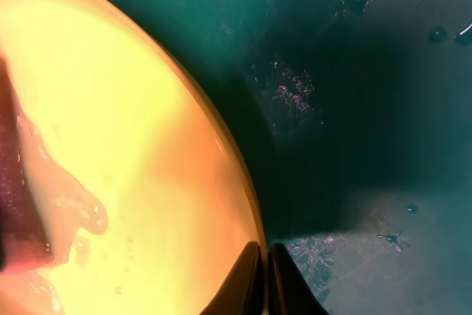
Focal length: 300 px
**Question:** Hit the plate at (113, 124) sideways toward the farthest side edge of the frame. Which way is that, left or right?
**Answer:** Right

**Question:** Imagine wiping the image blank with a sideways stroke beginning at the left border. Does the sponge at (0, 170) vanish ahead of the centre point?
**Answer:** Yes

